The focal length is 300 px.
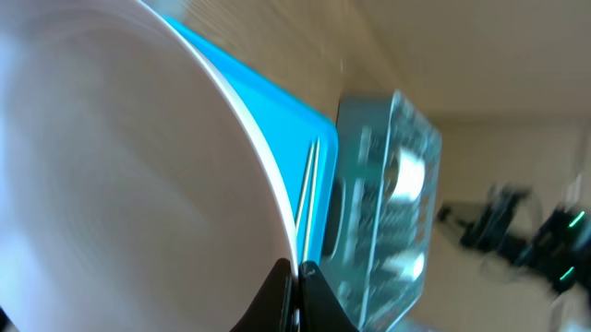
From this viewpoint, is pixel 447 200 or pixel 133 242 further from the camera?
pixel 447 200

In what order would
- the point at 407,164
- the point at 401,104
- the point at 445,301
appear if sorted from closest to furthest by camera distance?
the point at 401,104, the point at 407,164, the point at 445,301

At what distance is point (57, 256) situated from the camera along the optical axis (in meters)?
0.130

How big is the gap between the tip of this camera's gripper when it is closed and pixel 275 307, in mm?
32

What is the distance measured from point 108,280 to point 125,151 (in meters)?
0.060

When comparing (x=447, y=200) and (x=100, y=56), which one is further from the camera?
(x=447, y=200)

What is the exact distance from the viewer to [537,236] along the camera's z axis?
1.578 ft

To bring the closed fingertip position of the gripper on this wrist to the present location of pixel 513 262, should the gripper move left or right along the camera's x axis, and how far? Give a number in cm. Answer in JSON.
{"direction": "right", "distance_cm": 35.5}

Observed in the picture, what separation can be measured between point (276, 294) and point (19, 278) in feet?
0.409

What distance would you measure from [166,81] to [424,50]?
0.736 metres

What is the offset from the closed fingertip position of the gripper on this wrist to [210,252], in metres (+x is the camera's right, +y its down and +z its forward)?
(-0.038, 0.004, 0.037)

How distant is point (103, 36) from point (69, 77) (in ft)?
0.072

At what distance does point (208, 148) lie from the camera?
0.413 feet

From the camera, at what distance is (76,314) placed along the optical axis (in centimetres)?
13.0

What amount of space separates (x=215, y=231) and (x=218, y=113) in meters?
0.051

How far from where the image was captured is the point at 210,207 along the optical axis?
132 mm

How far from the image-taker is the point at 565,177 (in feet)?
3.018

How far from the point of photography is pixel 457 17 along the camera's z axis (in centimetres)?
58.6

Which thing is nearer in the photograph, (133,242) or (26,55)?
(26,55)

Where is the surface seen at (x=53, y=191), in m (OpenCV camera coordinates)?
(-0.103, 0.010, 0.125)

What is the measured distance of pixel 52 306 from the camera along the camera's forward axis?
0.128m

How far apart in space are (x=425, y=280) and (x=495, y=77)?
0.716m

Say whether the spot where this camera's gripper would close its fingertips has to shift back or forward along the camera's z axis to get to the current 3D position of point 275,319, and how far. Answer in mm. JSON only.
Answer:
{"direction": "back", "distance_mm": 36}

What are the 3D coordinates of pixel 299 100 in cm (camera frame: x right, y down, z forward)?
(0.4, -9.9, 45.0)

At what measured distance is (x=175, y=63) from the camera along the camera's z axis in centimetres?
11.6

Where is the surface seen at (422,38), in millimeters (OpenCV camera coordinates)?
(283, -291, 672)

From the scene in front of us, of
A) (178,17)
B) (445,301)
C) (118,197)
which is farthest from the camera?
(445,301)
